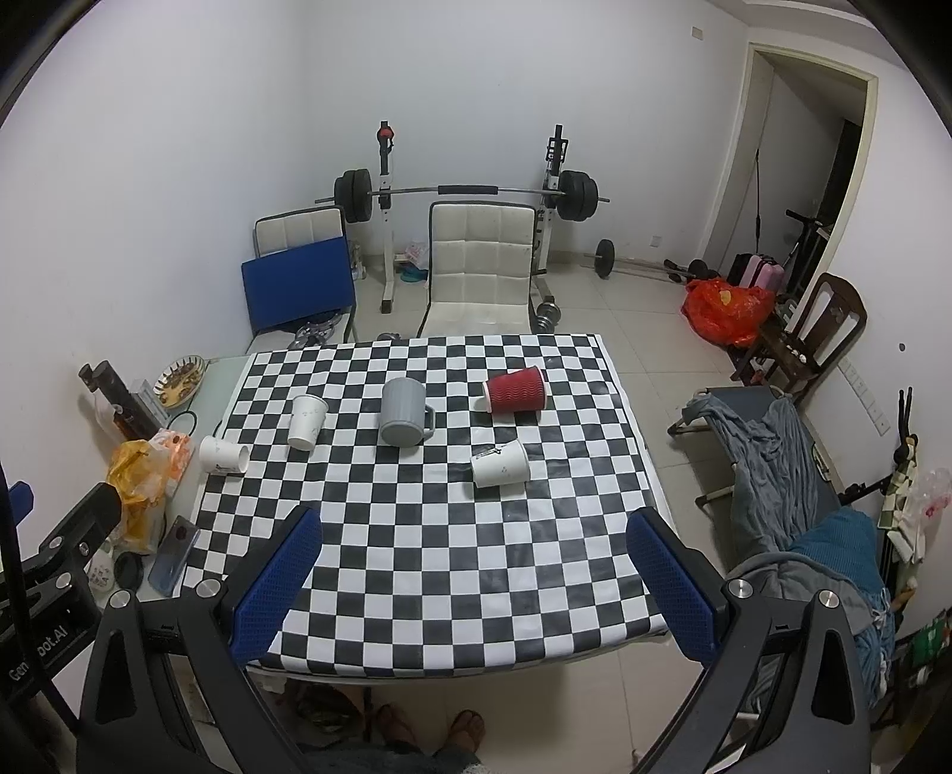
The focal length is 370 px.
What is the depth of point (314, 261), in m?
1.27
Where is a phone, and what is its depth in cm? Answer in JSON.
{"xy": [173, 554], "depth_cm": 46.8}
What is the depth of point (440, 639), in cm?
45.0
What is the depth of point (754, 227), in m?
2.26
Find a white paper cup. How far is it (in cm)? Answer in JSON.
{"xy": [307, 421], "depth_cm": 62.5}
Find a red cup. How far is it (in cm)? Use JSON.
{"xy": [515, 390], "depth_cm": 67.9}
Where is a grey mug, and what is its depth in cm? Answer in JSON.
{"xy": [405, 412], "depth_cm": 62.1}
